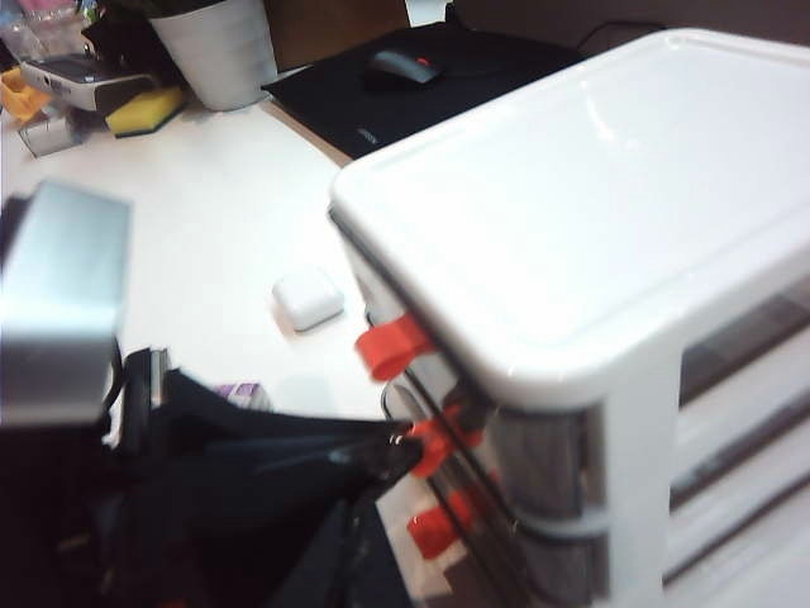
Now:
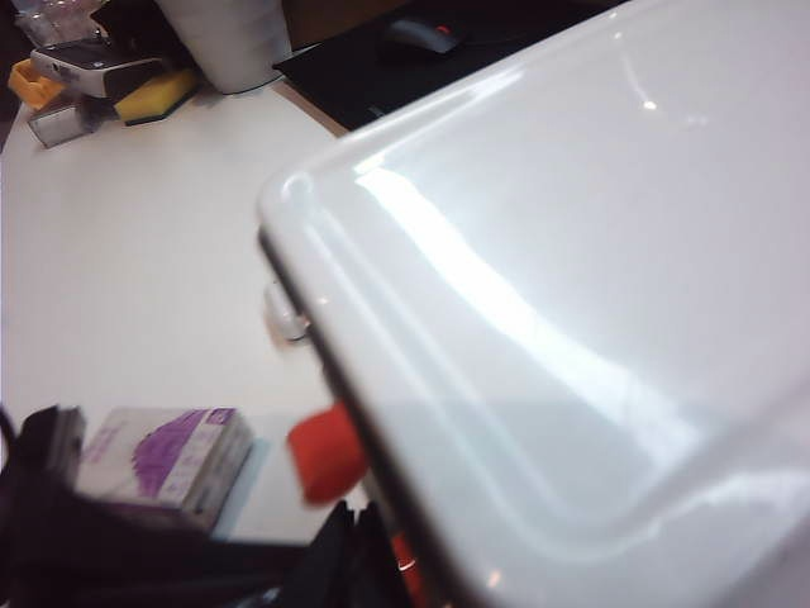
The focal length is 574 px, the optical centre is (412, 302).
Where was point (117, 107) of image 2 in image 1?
[108, 120]
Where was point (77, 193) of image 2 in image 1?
hidden
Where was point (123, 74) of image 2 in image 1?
[113, 88]
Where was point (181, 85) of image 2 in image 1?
[171, 101]
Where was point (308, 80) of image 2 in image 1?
[297, 102]
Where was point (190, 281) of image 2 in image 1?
[198, 281]
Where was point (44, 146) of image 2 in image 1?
[34, 155]
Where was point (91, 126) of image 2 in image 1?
[81, 137]
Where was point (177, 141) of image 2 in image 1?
[170, 154]
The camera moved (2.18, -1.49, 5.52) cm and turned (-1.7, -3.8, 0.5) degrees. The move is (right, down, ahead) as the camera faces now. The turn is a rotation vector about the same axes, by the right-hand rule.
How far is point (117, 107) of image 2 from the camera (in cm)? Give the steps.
In image 1: (108, 120)
Lens distortion: small
With the camera's turn undone = (108, 120) rotated by (1.7, 3.8, -0.5) degrees = (151, 110)
Parallax in x = 151 - 117 = 34 px
Pixels from centre = 151 - 412 = -261 px
Depth = (focal length · move right - pixels from centre · move ahead) / parallax = (574 · 2.18 - (-261) · 5.52) / 34 = (1251.32 - (-1440.72)) / 34 = 2692.04 / 34 = 79.2 cm
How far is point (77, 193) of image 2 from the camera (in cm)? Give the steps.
In image 1: hidden, so can't triangulate
Depth by eye ≈ 65.4 cm
